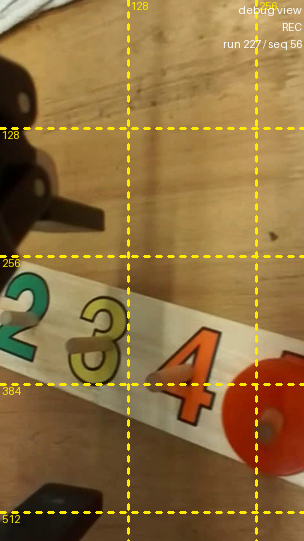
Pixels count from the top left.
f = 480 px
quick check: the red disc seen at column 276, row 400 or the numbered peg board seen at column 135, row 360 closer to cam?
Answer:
the red disc
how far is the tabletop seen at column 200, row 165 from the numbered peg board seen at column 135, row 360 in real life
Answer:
0.097 m
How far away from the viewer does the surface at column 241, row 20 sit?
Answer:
0.229 m
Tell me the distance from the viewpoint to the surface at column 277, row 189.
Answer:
0.212 m
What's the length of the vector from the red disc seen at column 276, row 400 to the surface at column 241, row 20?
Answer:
0.176 m
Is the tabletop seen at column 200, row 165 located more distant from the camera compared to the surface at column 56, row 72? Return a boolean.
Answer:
false
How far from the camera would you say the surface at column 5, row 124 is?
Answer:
0.104 m
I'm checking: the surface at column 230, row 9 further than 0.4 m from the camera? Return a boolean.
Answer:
false
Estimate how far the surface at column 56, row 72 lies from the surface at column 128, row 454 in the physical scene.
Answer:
0.204 m
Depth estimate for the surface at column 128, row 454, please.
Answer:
0.220 m
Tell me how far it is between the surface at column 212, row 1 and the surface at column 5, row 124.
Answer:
0.178 m
